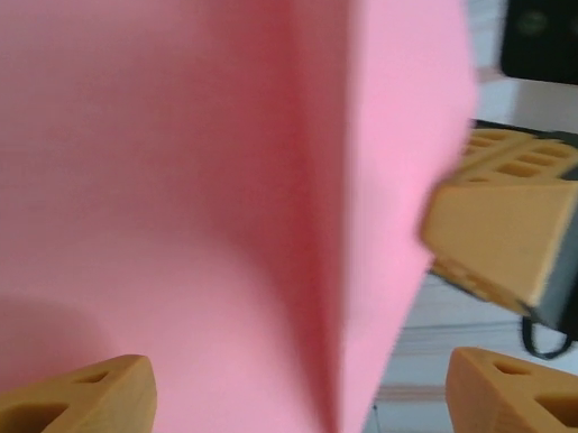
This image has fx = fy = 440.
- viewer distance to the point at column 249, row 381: 10.7 cm.
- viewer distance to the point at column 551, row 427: 6.0 cm.
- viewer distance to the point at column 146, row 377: 9.1 cm.
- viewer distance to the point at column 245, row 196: 9.5 cm.
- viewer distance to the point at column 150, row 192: 9.2 cm.
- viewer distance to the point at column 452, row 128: 10.3 cm.
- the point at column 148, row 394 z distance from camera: 9.2 cm.
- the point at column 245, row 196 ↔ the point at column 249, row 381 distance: 4.6 cm.
